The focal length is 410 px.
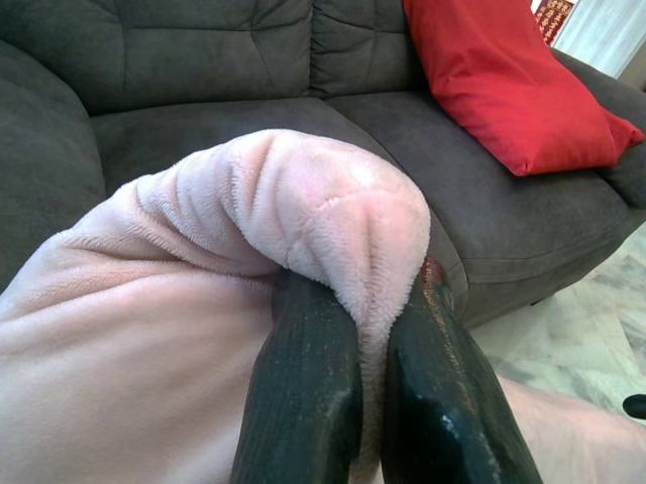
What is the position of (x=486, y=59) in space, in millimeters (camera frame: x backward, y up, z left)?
(-847, 372, -332)

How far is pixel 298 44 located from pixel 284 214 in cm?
85.6

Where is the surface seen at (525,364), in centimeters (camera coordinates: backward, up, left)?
(-105.5, -33.1, -51.8)

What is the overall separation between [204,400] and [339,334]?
0.054 metres

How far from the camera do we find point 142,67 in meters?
0.674

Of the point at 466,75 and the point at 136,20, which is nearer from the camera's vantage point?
the point at 136,20

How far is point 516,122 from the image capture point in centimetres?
76.8

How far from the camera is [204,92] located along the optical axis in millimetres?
752

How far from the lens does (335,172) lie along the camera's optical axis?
75 mm

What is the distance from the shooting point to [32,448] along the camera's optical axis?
0.277 feet

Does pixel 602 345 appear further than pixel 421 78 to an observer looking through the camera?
Yes

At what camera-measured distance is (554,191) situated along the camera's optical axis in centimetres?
80.2

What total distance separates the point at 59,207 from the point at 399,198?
0.407 metres

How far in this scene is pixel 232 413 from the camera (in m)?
0.096

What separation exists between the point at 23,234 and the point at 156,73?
461mm

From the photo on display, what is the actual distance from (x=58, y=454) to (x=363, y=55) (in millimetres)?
950

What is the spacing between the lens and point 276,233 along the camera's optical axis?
0.078 metres

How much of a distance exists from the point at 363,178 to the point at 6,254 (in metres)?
0.340

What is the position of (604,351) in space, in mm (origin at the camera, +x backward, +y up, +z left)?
(-1151, -325, -790)

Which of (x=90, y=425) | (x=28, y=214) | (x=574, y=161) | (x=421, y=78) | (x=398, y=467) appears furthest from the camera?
(x=421, y=78)

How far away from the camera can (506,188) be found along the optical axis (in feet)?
2.482

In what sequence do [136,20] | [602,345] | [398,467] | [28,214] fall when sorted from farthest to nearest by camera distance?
1. [602,345]
2. [136,20]
3. [28,214]
4. [398,467]

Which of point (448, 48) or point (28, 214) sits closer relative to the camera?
point (28, 214)
